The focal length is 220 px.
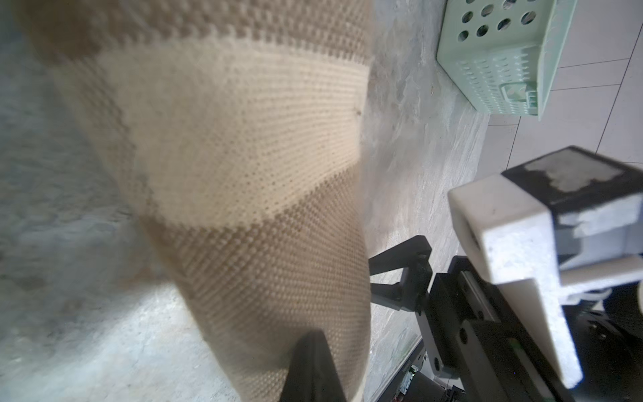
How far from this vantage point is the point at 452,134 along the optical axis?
1.038 feet

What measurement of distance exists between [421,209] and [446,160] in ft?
0.28

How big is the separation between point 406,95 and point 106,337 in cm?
24.7

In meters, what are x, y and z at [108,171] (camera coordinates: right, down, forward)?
(-0.066, -0.011, 0.071)

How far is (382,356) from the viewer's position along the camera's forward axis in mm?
323

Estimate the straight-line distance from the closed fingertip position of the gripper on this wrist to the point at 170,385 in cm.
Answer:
7.5

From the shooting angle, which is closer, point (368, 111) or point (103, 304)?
point (103, 304)

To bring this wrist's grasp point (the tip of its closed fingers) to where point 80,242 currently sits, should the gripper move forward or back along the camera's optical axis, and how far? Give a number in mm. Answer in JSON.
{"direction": "back", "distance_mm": 21}

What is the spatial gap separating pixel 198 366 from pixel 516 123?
739 millimetres

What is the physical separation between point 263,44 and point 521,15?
25.8 cm

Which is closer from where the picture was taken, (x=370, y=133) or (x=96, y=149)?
(x=96, y=149)

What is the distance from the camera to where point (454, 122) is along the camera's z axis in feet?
1.02

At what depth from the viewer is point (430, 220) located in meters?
0.34

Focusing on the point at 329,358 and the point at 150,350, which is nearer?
the point at 329,358

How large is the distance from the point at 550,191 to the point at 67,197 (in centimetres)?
15.9

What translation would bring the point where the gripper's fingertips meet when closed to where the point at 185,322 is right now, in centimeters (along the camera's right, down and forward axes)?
(-6.0, -0.1, 0.9)

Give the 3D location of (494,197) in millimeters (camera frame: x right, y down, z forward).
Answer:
(68, -4, 85)

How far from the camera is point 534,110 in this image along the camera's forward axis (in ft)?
1.03

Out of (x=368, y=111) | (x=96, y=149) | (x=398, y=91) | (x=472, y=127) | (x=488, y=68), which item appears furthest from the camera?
(x=472, y=127)

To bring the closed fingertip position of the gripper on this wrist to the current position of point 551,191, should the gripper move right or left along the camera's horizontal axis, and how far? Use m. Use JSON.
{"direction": "right", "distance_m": 0.082}

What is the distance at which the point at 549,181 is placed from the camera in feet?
0.27

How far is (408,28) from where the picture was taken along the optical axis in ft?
0.60

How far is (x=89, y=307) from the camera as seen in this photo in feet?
0.26

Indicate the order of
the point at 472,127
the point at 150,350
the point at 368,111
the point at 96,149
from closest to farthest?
the point at 96,149, the point at 150,350, the point at 368,111, the point at 472,127

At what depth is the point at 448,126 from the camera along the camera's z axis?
299 millimetres

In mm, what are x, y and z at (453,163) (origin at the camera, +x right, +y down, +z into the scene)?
(216, -65, 350)
